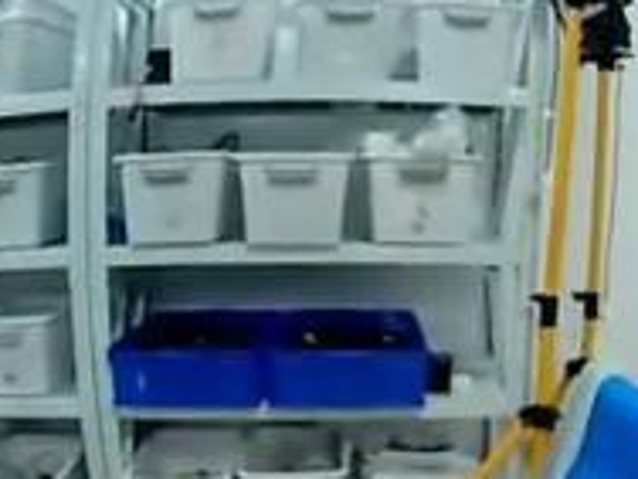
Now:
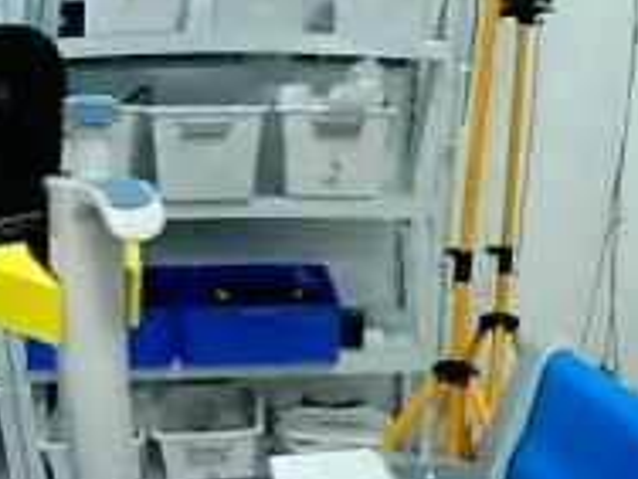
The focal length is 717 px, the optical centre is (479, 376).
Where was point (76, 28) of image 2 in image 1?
[163, 76]
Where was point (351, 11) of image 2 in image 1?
[433, 59]
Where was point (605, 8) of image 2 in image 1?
out of view
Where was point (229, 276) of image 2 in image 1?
[317, 320]
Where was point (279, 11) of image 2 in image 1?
[363, 60]
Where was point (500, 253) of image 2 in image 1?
[586, 298]
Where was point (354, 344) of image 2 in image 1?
[441, 389]
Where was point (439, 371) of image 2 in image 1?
[525, 416]
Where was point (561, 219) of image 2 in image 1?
out of view
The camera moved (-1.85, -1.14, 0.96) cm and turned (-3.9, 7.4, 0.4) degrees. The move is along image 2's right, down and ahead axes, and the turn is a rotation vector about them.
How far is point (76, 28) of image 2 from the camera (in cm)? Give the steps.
Same point in image 1: (163, 76)
Lens distortion: too large to triangulate
Estimated depth ≈ 158.7 cm
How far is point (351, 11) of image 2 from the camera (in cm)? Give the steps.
Same point in image 1: (433, 59)
Lens distortion: too large to triangulate
Estimated depth ≈ 163.9 cm
